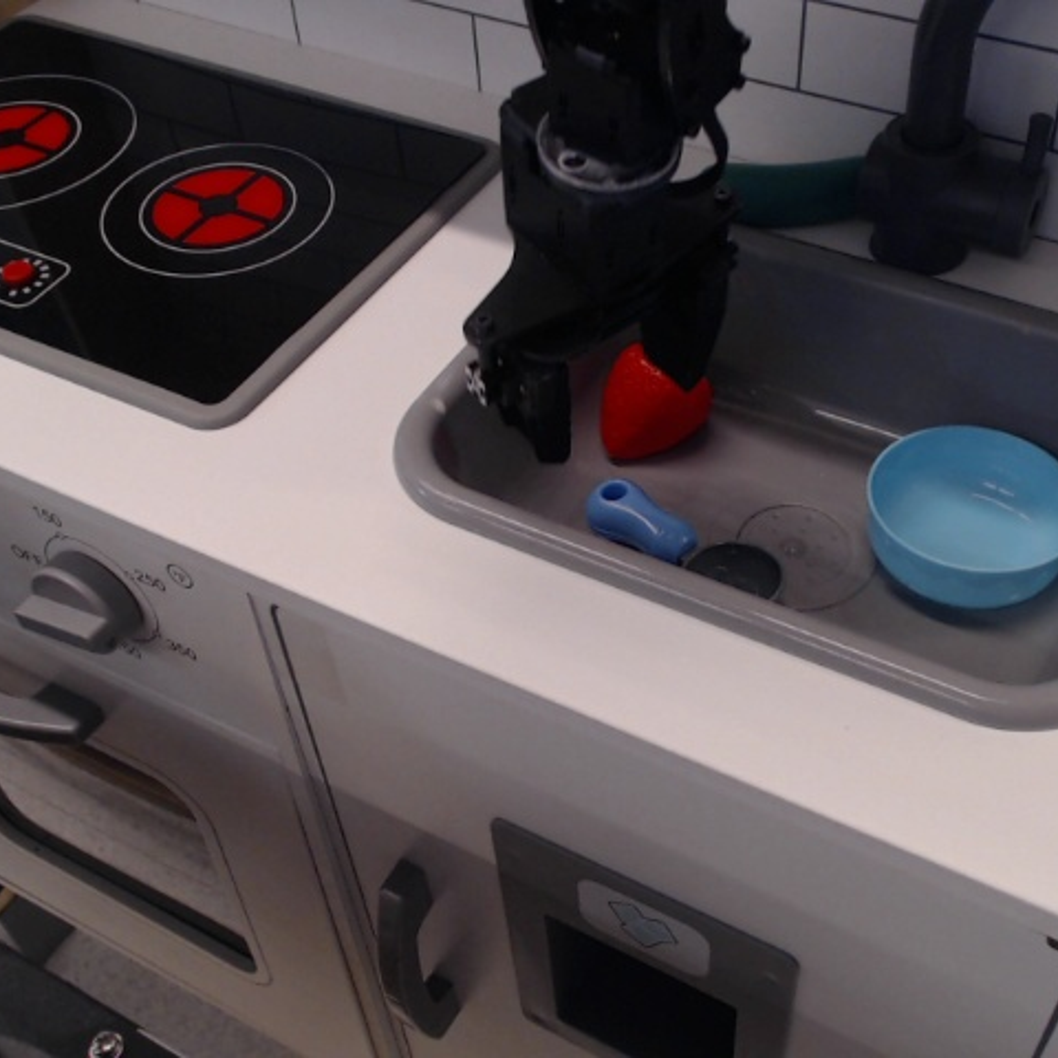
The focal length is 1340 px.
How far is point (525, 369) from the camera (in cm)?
39.8
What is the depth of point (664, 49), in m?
0.324
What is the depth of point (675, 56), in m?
0.326
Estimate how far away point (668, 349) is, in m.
0.458
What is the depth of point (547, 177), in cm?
37.9
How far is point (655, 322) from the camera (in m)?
0.457
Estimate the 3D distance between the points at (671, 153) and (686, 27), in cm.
4.5
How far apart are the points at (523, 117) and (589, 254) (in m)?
0.042
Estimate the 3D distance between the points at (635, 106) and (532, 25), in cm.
3.5
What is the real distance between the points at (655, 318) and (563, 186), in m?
0.099
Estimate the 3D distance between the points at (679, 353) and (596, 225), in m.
0.089
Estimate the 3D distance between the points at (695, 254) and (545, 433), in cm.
7.4
